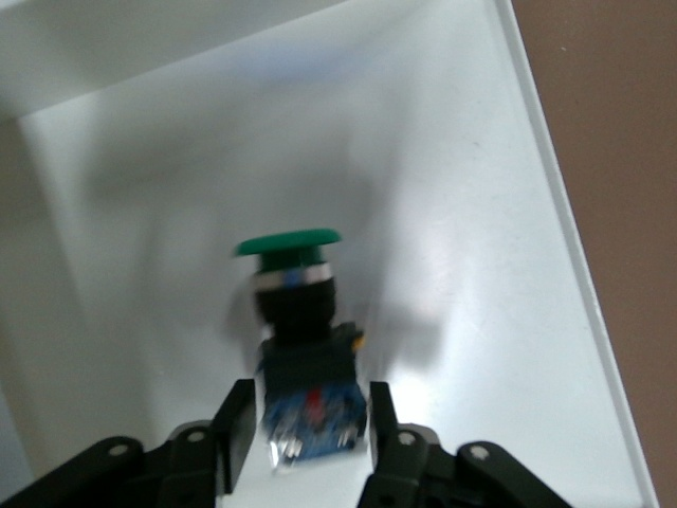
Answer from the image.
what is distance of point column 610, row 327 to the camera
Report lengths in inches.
9.6 in

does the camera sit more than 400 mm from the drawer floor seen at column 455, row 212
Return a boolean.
False

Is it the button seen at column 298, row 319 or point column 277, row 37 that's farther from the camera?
Point column 277, row 37

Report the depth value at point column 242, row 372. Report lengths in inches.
7.4 in

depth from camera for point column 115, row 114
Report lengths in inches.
7.1 in

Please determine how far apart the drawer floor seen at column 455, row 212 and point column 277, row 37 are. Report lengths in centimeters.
11.1 cm

